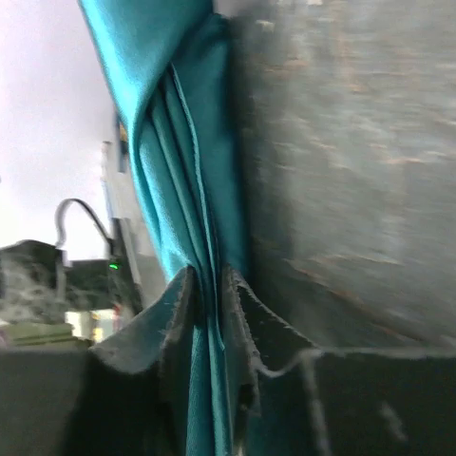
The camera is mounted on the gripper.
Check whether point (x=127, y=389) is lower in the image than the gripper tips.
Yep.
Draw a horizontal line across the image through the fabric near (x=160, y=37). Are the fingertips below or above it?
Below.
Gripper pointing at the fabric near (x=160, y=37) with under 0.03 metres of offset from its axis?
Nope.
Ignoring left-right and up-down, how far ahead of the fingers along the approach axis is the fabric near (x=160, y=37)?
0.074 metres.
